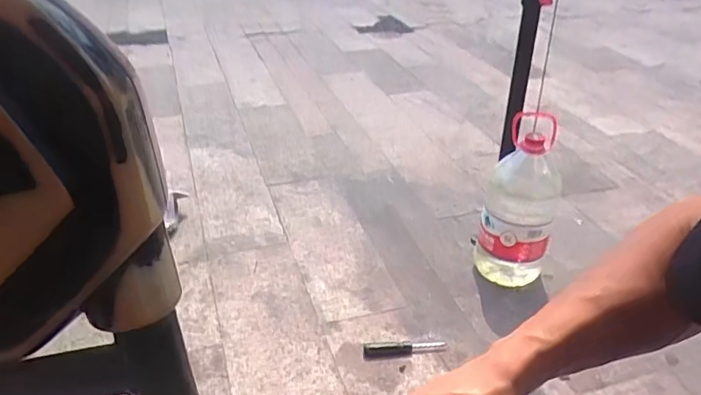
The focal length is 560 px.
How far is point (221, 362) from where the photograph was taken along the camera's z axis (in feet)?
3.320

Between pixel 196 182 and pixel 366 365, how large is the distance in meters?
0.699

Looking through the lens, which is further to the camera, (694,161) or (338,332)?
(694,161)

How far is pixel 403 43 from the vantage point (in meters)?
2.766

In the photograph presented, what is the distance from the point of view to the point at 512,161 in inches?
46.05

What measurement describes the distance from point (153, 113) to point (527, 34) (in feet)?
3.395

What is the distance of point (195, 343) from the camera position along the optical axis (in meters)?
1.053

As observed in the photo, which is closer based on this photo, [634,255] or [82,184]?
[82,184]

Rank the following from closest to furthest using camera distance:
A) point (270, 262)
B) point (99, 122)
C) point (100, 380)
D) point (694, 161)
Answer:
1. point (99, 122)
2. point (100, 380)
3. point (270, 262)
4. point (694, 161)

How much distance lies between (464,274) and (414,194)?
312 mm

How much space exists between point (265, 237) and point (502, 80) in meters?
1.444

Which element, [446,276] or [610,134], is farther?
[610,134]

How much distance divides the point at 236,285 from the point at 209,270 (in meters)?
0.075

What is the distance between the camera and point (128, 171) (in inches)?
6.38

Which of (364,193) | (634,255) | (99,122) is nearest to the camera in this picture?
(99,122)

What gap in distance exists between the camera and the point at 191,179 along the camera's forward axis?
1479mm

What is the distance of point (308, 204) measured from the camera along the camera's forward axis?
1453mm

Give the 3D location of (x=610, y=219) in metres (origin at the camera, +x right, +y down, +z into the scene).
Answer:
(0.681, 0.058, 1.475)

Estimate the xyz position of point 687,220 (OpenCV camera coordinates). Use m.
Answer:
(0.257, 0.017, 0.429)

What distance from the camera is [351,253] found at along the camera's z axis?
4.239 ft

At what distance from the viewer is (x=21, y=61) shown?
0.148m

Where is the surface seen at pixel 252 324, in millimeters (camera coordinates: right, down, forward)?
(-190, 247, 1090)

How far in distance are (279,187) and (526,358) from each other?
112.3 cm
